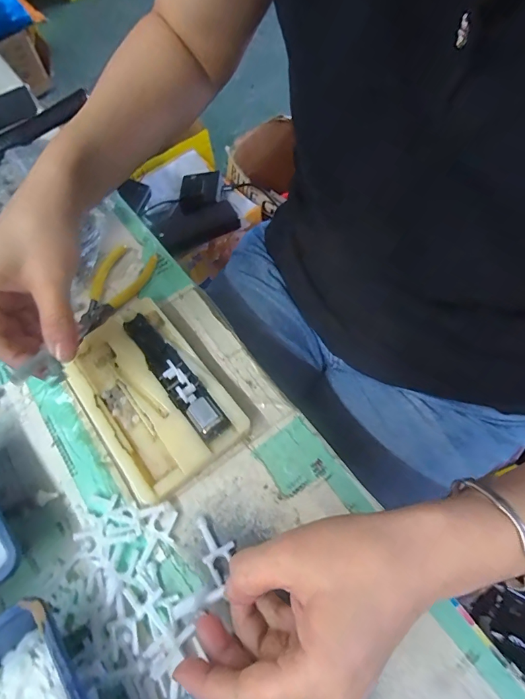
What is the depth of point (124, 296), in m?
0.355
